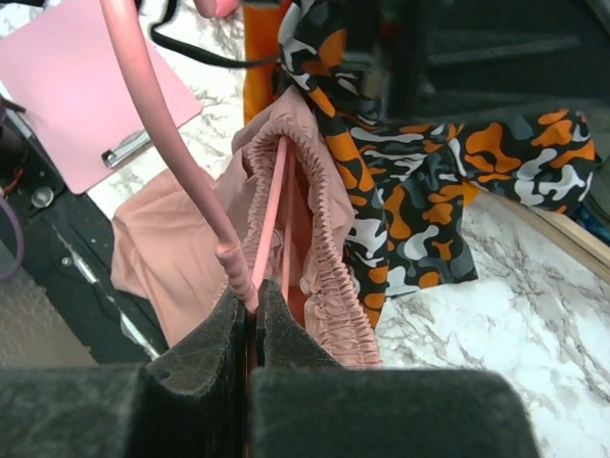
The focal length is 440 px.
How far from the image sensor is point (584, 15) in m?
0.14

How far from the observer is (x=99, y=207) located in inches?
23.06

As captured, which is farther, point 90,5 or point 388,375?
point 90,5

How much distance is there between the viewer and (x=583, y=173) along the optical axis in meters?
0.49

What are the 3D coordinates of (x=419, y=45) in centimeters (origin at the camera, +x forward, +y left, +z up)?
(13.3, -3.4, 5.4)

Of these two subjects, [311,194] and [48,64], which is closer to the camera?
[311,194]

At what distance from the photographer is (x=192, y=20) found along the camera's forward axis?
0.67 m

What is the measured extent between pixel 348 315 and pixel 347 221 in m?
0.06

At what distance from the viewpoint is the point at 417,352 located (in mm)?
537

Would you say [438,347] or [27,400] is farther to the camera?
[438,347]

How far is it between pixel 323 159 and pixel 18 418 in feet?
0.67

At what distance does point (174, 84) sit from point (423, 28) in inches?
22.79

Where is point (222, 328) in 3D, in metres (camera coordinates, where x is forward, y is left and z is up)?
(0.098, 0.019, -0.022)

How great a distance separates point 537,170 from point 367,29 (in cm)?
42.7

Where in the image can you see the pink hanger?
(163,127)

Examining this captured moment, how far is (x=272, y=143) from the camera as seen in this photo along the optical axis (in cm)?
22.5

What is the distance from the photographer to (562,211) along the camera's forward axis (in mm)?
511

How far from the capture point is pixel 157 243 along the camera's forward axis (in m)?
0.53
